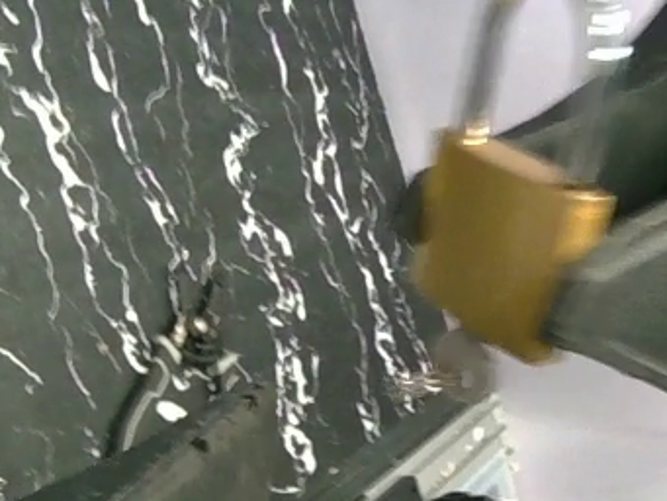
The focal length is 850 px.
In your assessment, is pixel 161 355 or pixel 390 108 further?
pixel 390 108

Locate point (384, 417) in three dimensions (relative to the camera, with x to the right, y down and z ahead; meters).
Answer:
(0.050, 0.156, 0.786)

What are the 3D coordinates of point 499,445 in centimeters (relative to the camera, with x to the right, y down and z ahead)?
(18.9, 22.0, 93.2)

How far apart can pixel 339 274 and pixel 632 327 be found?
0.638 m

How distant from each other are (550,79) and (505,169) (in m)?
0.717

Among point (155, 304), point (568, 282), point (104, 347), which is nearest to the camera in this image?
point (568, 282)

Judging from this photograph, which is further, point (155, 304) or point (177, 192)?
point (177, 192)

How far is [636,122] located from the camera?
0.188 meters

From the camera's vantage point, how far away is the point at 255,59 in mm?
748

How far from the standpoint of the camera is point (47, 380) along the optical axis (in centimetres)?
53.8

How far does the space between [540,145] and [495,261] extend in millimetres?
44

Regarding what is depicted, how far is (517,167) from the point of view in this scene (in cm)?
13.7

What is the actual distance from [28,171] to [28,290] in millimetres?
75

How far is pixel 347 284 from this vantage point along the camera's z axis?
0.784m

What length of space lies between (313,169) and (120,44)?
0.208 m

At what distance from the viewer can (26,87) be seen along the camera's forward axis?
571mm

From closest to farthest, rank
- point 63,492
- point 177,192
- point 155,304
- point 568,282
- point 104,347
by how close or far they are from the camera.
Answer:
1. point 63,492
2. point 568,282
3. point 104,347
4. point 155,304
5. point 177,192

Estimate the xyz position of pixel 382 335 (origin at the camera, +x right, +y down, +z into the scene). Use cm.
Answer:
(4.9, 8.1, 80.8)

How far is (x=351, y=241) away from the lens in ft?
2.628

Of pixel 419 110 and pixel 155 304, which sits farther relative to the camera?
pixel 419 110

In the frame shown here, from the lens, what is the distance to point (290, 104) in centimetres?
77.3

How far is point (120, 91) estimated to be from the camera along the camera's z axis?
629 mm

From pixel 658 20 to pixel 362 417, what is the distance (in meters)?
0.598
